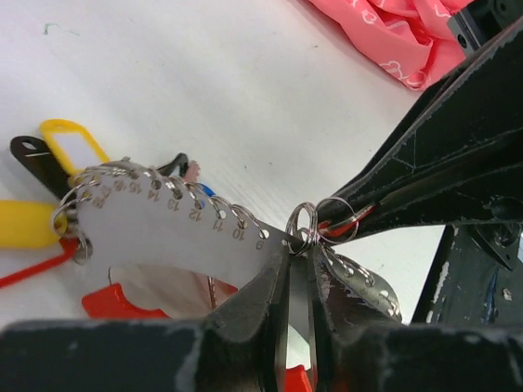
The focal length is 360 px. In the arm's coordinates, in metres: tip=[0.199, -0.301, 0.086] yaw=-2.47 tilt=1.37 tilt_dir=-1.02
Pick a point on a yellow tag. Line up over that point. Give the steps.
Yellow tag: at (75, 149)
Spot straight below the gripper: (297, 253)
Offset right in the picture ≈ -0.092 m
Offset up in the picture ≈ 0.056 m
Picture right, in the arm's axes = (cos(yaw), sin(yaw)) = (cos(-2.47), sin(-2.47)) = (-0.783, -0.622)
Picture up, in the arm's axes = (-sin(yaw), cos(yaw)) = (0.622, -0.783)
Move = offset right × picture right + offset up × picture up = -0.092 × (-0.783, -0.622) + 0.056 × (0.622, -0.783) = (0.107, 0.013) m
New position = tip + move = (0.199, -0.301) + (0.107, 0.013) = (0.306, -0.288) m
Distance to move = √(0.107² + 0.013²) = 0.108 m
Already lined up (within 0.02 m)? 0.108 ≥ 0.02, so no
